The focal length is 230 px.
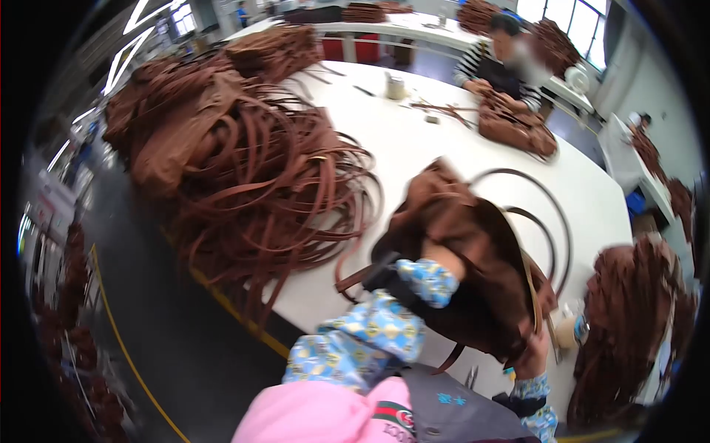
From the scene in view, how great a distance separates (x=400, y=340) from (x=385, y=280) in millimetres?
85

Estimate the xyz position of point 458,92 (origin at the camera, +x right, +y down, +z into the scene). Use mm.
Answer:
(457, -640, 868)

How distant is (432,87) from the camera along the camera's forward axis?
34.83 inches

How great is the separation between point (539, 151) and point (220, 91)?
1.106m

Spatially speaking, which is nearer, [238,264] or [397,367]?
[397,367]

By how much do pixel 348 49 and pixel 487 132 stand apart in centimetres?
178.2

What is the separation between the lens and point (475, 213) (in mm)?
296

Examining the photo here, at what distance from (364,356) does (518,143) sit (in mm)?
875

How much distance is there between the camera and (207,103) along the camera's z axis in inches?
17.08

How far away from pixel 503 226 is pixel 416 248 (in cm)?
13.5

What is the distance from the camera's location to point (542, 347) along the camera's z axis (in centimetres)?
23.6

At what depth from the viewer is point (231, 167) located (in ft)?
1.393

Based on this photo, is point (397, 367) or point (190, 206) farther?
point (190, 206)

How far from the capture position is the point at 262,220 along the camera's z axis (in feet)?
1.632

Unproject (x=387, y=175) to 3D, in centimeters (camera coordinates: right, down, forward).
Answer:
(7.5, -15.0, 65.1)

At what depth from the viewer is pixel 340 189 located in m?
0.616

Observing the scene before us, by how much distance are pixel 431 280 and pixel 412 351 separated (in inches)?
3.63

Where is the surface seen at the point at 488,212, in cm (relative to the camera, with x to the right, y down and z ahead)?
(18.3, -2.1, 29.2)

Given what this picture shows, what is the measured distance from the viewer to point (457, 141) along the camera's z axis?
0.727 metres

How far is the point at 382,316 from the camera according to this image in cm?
25.3
